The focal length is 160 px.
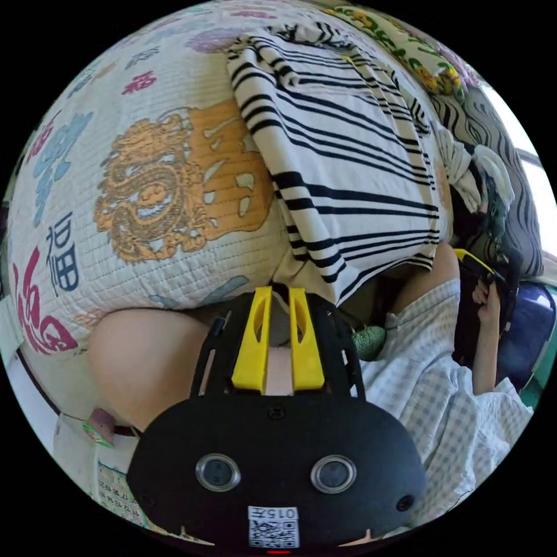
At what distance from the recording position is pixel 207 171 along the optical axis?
0.459ft

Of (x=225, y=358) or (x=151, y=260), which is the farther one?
(x=151, y=260)

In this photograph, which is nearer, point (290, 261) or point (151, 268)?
point (151, 268)

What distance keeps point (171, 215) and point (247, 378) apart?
0.165 m

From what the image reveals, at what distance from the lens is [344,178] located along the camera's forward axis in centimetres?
17.6

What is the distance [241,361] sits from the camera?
2.74 inches

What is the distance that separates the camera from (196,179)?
138 mm

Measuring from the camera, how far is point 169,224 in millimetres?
137

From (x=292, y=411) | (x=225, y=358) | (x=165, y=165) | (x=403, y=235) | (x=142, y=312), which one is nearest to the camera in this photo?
(x=292, y=411)

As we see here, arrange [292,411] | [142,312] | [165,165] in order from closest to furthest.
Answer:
[292,411] → [165,165] → [142,312]

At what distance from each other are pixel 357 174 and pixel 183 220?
22.6 cm

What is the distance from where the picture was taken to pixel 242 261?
184 mm

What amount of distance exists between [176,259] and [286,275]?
0.129m

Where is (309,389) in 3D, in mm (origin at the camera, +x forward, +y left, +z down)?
(60, -12, 44)

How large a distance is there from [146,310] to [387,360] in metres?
0.419

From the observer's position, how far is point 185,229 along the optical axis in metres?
0.145

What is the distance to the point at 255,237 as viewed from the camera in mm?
177

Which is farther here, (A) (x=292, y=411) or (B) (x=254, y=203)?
(B) (x=254, y=203)

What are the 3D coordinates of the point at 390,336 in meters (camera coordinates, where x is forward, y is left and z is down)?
(0.338, -0.270, 0.129)

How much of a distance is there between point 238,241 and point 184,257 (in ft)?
0.201

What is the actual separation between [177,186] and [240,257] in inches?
4.21

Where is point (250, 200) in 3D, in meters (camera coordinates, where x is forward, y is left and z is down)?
(0.163, 0.033, -0.092)

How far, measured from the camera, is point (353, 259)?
230 millimetres
